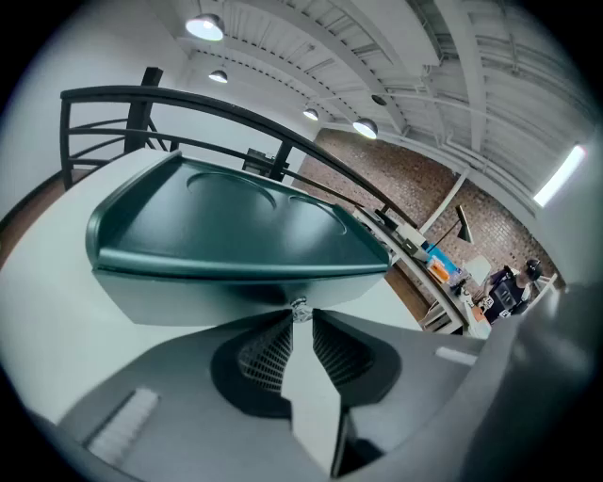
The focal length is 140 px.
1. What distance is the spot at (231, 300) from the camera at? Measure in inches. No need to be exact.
It's roughly 3 inches from the lens.
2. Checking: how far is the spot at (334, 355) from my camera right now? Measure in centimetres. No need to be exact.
The depth is 7 centimetres.
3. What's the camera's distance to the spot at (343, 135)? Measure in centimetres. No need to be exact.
The depth is 407 centimetres.
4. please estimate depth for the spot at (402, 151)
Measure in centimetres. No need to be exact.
Around 275 centimetres.
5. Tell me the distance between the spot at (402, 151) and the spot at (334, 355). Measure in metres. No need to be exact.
I get 4.32 metres.
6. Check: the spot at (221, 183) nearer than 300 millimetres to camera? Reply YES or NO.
YES
